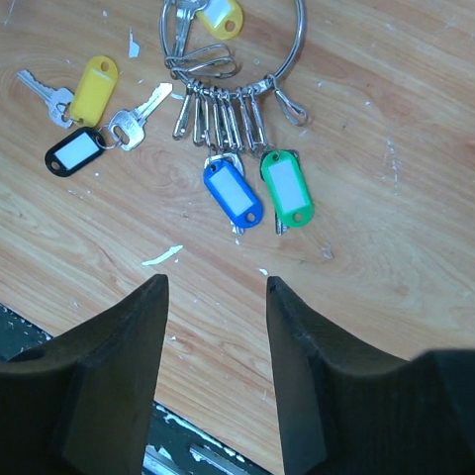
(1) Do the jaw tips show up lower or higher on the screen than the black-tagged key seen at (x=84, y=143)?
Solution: lower
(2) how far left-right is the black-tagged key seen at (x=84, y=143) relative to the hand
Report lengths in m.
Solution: left by 0.094 meters
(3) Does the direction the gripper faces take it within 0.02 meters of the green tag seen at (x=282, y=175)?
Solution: no
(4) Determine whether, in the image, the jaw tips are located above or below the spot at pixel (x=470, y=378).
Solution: above
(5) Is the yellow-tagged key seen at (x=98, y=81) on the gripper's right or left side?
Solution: left
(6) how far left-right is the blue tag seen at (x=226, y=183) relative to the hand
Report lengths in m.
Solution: right by 0.002 meters
